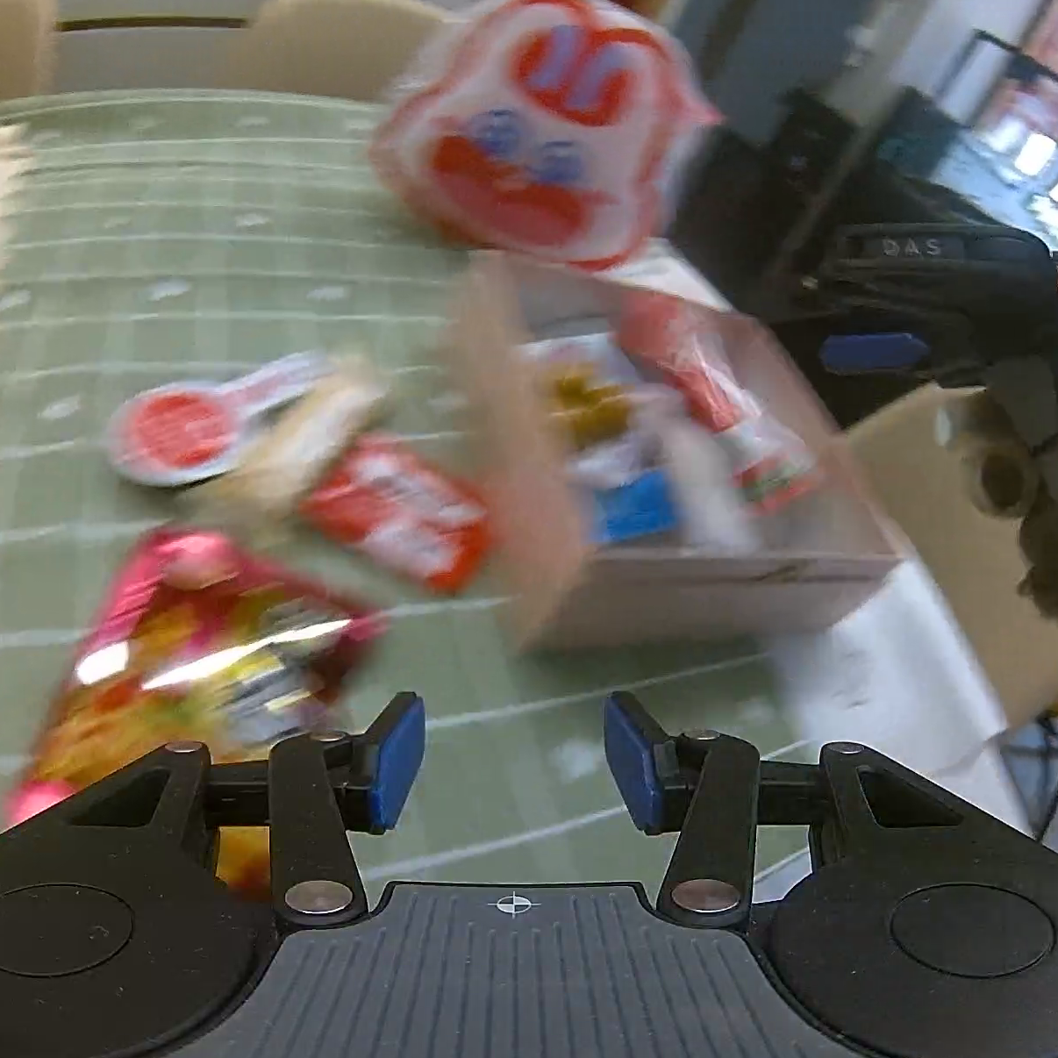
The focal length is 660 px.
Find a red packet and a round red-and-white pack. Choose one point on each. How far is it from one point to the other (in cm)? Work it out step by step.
Red packet: at (404, 522), depth ≈ 27.7 cm
Round red-and-white pack: at (194, 425), depth ≈ 25.6 cm
Offset in the image plane ≈ 10.0 cm
Depth offset = 27.7 - 25.6 = 2.1 cm
Distance = sqrt(offset in the image plane^2 + depth offset^2) = sqrt(10.0^2 + 2.1^2) = 10.2 cm
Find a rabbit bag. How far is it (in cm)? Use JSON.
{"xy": [536, 136], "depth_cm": 37.6}
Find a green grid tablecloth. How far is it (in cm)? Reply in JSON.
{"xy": [159, 259], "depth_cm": 33.5}
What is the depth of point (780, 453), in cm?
33.6
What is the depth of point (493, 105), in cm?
36.5
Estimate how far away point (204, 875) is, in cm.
6.1
